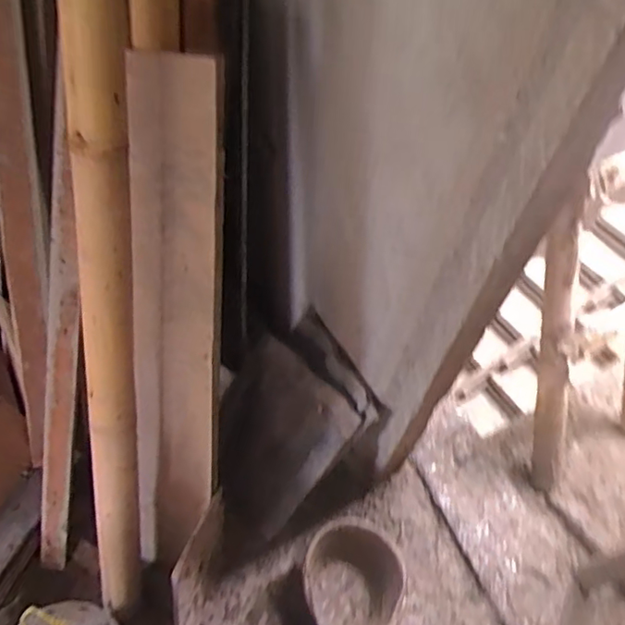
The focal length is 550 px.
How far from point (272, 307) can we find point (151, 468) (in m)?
0.601

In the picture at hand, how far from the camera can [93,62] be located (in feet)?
2.200

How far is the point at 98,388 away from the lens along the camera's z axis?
954mm

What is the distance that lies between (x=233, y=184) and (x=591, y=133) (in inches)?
33.43

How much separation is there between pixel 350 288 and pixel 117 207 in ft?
2.044

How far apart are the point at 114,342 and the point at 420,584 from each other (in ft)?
3.314

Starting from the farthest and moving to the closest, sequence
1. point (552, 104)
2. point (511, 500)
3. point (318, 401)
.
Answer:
1. point (511, 500)
2. point (318, 401)
3. point (552, 104)

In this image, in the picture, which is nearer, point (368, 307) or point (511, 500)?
point (368, 307)

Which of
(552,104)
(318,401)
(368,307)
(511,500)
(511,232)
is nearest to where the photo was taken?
(552,104)

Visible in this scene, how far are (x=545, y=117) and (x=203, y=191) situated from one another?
0.523m

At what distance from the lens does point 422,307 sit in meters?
1.057

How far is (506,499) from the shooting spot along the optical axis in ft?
5.132

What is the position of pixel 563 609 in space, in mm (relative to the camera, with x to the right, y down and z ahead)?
(602, 713, 1410)

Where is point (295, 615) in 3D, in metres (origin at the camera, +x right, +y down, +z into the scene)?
(-0.043, 0.704, 1.328)

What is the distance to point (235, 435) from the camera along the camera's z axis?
4.861ft

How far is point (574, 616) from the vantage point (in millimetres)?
1397

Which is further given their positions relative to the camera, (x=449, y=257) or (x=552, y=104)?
(x=449, y=257)

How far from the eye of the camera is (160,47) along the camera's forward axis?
0.781 metres

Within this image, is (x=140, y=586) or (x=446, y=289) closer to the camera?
(x=446, y=289)

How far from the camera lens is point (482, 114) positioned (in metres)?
0.785

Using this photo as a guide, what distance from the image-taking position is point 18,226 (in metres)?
1.031

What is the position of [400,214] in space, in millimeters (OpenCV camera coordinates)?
(161, -182, 1009)

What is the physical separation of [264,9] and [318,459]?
40.77 inches
